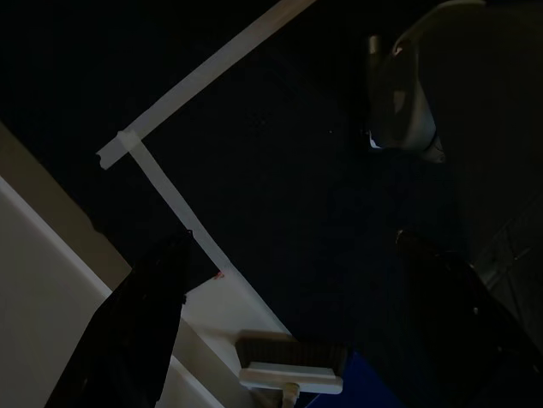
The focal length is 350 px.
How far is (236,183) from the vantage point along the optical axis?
0.651m

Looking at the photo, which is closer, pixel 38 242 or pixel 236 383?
pixel 38 242

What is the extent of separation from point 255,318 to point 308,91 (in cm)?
49.3

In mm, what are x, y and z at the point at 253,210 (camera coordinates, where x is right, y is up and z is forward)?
(-36, -12, 669)

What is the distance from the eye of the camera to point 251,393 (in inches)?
31.84

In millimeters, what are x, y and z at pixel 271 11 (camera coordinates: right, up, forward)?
(0, 308, 555)

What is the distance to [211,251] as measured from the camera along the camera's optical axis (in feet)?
2.323

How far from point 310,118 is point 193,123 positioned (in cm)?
20.8

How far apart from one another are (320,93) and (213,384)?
0.647 m

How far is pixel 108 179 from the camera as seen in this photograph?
65.2cm

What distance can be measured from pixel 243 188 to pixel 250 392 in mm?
493

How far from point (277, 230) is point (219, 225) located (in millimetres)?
113

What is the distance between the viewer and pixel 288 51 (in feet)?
1.880

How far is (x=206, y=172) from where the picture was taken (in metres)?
0.644

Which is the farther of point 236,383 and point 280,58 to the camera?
point 236,383

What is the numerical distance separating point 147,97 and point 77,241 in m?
0.288

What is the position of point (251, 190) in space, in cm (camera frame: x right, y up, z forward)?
(-3.8, 2.5, 65.5)

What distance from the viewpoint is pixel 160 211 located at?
68.0 cm

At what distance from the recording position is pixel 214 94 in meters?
0.598

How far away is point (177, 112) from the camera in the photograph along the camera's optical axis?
613 mm
